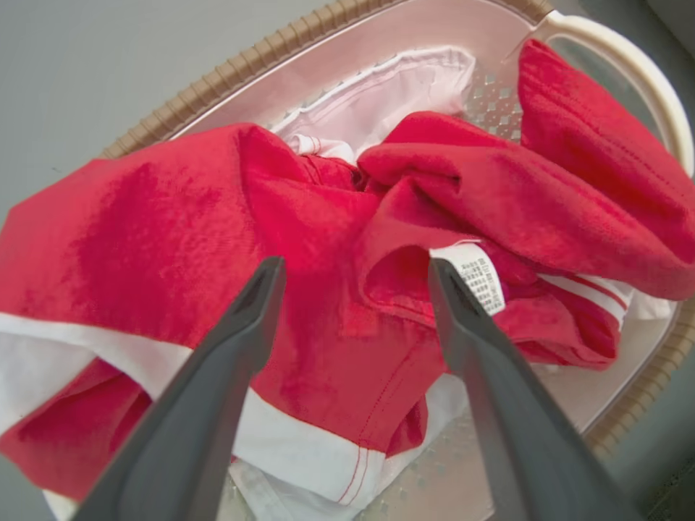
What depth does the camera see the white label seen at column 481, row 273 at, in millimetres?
138 mm
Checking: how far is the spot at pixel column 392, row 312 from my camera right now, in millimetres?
136 mm
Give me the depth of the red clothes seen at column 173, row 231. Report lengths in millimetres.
131 mm
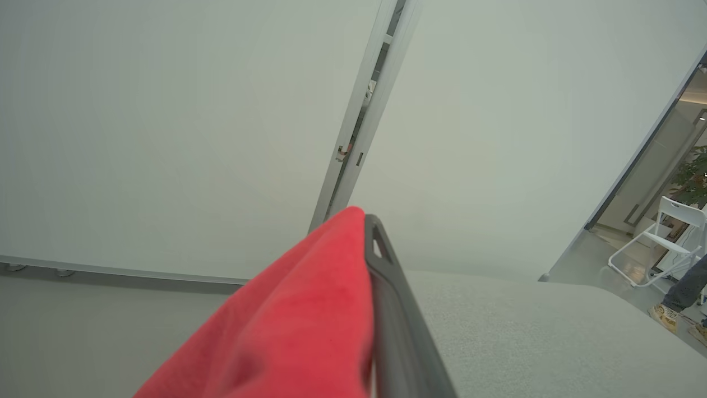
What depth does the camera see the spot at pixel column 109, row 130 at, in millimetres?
511 mm
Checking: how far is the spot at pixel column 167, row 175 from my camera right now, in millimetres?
576 mm
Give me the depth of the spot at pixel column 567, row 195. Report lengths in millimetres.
917 mm
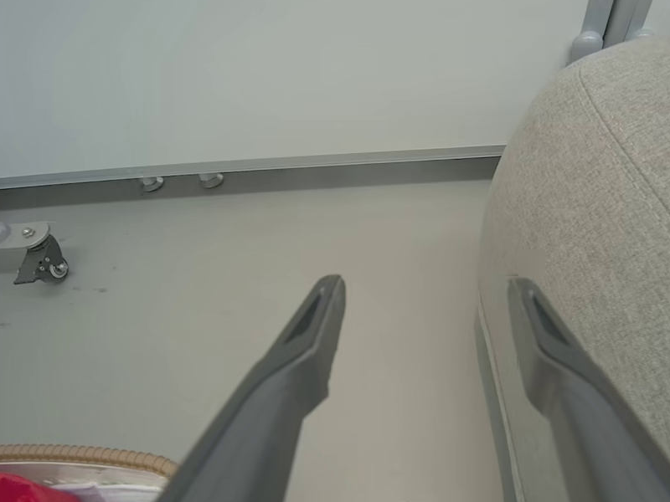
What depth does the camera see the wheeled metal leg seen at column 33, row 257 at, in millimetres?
621 mm
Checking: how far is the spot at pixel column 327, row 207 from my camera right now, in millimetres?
665 mm
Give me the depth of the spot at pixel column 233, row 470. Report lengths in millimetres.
64 mm
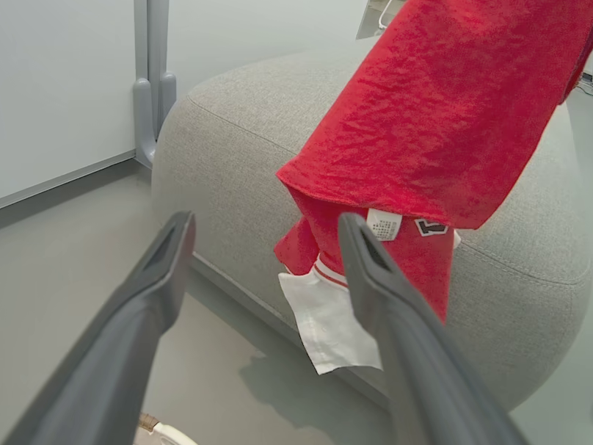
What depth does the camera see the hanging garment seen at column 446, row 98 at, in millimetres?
240 mm
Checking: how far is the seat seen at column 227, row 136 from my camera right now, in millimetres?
429 mm
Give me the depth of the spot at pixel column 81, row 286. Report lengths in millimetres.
559 mm
